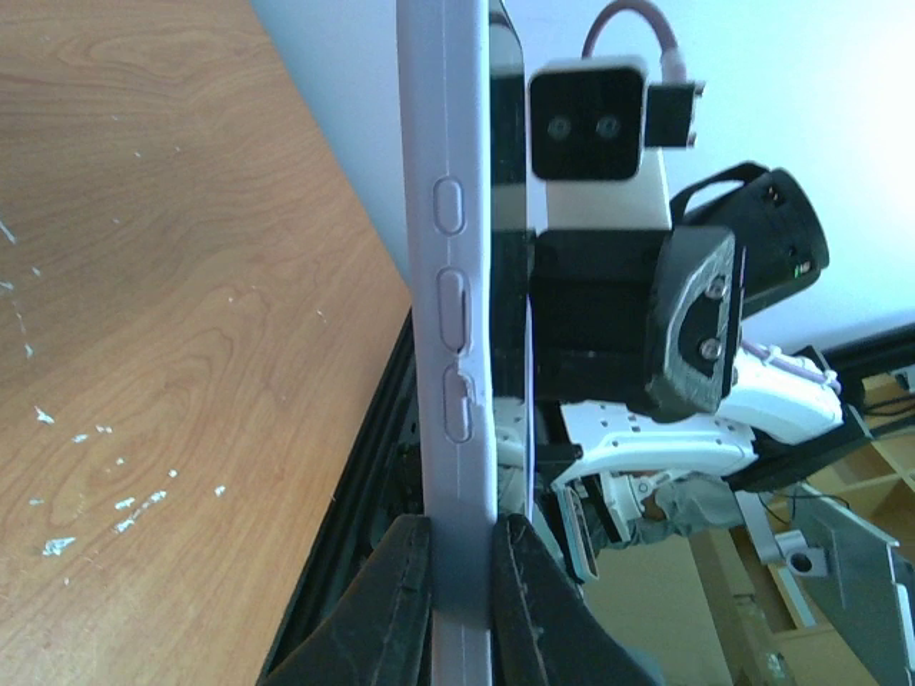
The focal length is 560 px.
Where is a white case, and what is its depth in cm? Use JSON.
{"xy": [443, 36], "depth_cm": 6.9}
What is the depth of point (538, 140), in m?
0.211
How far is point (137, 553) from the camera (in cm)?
25.1
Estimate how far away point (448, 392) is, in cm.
8.2
